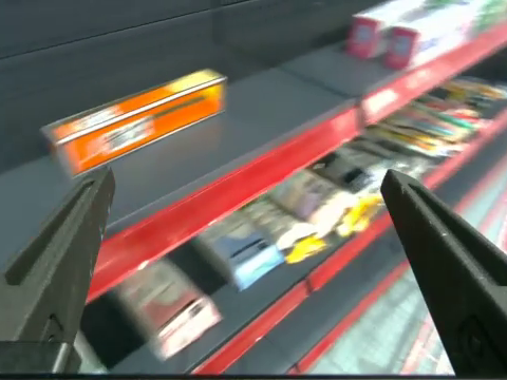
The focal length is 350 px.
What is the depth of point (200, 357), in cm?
62.8
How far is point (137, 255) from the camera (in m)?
0.31
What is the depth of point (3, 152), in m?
0.39
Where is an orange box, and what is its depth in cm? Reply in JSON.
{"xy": [104, 132], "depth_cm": 33.7}
